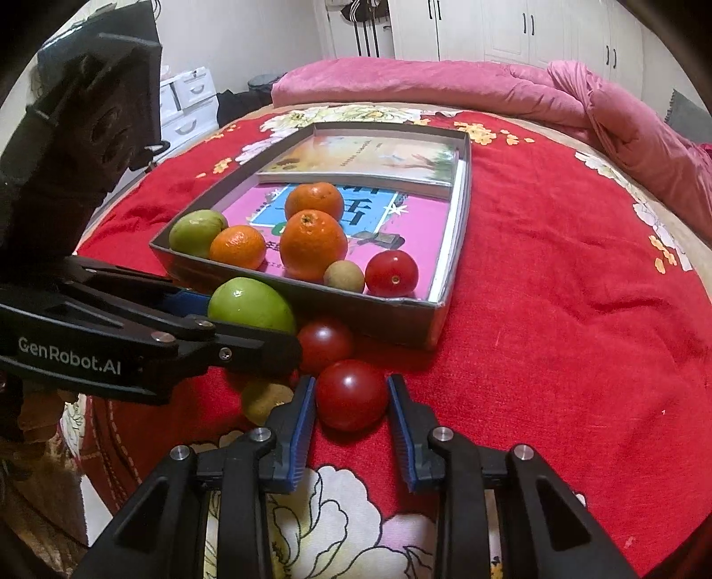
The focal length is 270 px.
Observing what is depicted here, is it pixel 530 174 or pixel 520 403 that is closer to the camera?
pixel 520 403

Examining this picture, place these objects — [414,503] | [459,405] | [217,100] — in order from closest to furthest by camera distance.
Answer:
[414,503] → [459,405] → [217,100]

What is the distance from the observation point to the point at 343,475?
0.10 m

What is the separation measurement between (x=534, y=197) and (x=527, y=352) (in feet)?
0.57

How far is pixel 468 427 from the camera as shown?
0.10 meters

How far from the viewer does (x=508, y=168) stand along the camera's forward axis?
241 mm

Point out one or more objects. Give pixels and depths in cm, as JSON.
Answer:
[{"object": "green apple", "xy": [252, 305], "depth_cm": 12.0}, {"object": "red flowered bedspread", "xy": [556, 312], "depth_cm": 13.4}, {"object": "small yellowish fruit", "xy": [263, 399], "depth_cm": 11.7}, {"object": "red tomato", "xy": [352, 394], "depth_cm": 10.4}, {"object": "pink quilt", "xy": [445, 85], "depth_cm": 46.9}, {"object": "grey shallow box", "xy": [383, 307], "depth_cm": 11.8}]

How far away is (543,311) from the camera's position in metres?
0.14

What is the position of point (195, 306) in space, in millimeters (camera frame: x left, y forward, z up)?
(87, 133, 3)

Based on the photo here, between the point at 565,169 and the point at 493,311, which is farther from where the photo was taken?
the point at 565,169

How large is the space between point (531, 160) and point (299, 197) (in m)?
0.29

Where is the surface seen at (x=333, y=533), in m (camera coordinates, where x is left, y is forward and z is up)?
(0.008, 0.084, -0.091)

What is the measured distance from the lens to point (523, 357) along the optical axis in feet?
0.39

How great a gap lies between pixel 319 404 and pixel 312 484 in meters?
0.04

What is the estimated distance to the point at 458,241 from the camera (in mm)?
134

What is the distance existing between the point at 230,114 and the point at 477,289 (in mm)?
1740

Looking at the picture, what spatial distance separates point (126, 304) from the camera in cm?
6.7

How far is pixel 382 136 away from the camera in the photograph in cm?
31.4
